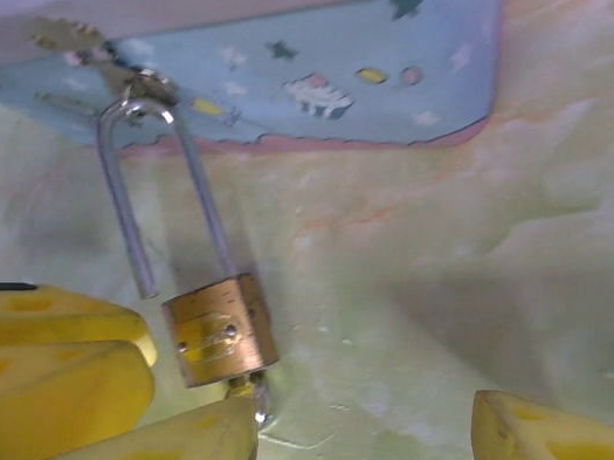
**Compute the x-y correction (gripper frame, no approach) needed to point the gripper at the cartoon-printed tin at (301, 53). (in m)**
0.013 m to the left, 0.067 m up

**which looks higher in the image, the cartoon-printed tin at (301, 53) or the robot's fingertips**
the cartoon-printed tin at (301, 53)

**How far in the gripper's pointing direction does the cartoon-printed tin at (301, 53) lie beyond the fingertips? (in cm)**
3.4 cm

